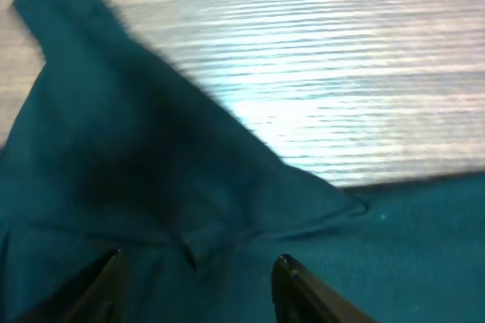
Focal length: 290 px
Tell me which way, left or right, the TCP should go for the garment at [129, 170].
left
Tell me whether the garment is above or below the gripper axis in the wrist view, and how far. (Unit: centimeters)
up by 0.3
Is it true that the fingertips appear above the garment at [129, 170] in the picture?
no
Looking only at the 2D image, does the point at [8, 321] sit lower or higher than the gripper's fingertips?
lower
